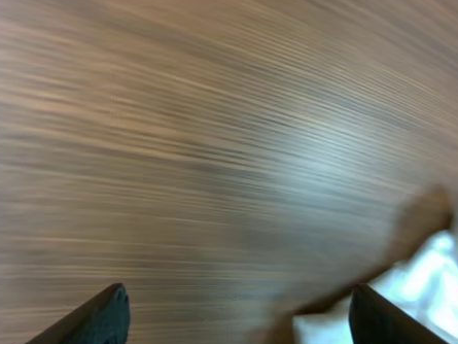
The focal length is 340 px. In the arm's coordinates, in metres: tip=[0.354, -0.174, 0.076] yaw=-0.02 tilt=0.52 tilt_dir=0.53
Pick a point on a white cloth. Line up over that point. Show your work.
White cloth: pixel (455, 287)
Where the gripper would land: (165, 217)
Error right in the picture ≈ 0.209 m
Error up in the picture ≈ -0.073 m
Picture right, in the arm's axes = (cos(yaw), sin(yaw)) = (cos(-0.02), sin(-0.02)) = (1.000, -0.020)
Picture up, in the arm's axes = (-sin(yaw), cos(yaw)) = (0.020, 1.000)
Move = error right × picture right + error up × picture up = 0.209 × (1.000, -0.020) + (-0.073) × (0.020, 1.000) = (0.208, -0.077) m
Goal = tip + move = (0.354, -0.174) + (0.208, -0.077) = (0.562, -0.251) m
Length of the move = √(0.208² + (-0.077)²) = 0.222 m
Already lined up (within 0.02 m)? 0.222 ≥ 0.02, so no
